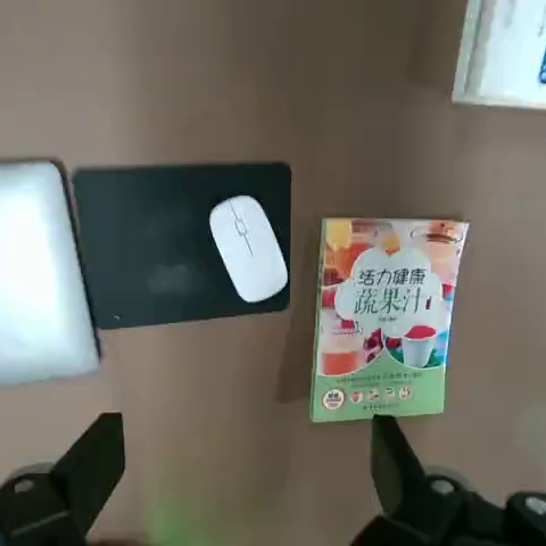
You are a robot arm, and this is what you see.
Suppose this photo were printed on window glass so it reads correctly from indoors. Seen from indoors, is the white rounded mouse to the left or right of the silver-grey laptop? Right.
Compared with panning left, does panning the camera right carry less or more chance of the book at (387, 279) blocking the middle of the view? More.
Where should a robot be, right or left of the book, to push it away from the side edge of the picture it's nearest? Right.
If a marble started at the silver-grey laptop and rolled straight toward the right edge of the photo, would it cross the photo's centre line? Yes.
